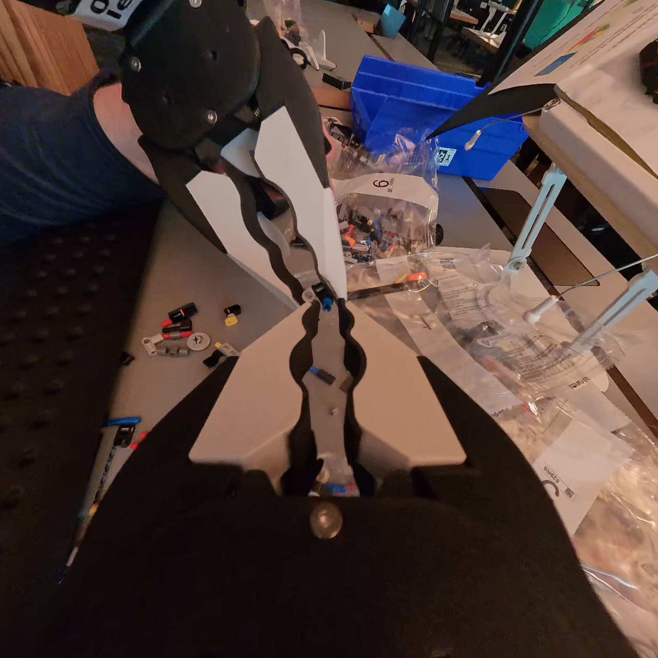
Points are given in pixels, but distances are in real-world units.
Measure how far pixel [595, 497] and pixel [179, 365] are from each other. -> Around 34.0 centimeters, point to point.
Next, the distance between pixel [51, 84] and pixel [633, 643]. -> Approximately 93.5 centimeters.
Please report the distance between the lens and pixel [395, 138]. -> Its depth is about 44.1 centimeters.
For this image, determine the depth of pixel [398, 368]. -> Its depth is about 8.9 centimeters.
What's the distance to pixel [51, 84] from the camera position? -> Roughly 46.0 centimeters from the viewpoint.
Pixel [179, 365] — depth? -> About 23.8 centimeters.
